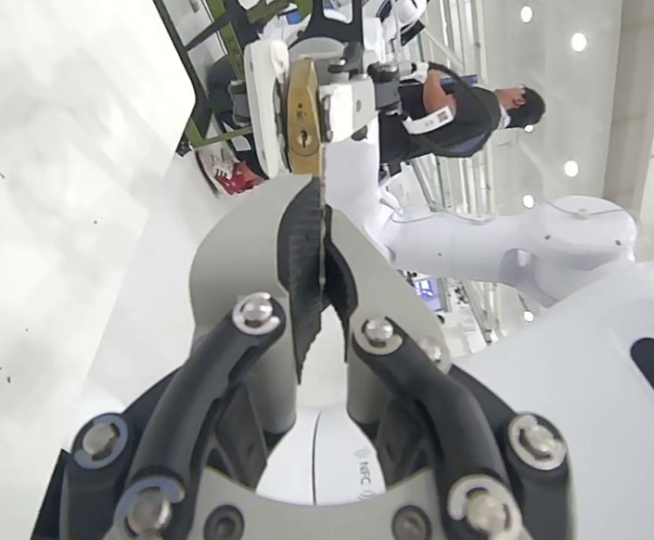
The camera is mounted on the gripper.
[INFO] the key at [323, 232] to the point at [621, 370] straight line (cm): 30.5
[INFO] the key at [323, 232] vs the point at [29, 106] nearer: key at [323, 232]
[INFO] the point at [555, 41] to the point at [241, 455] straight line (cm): 535.7
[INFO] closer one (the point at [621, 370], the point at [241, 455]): point at [241, 455]
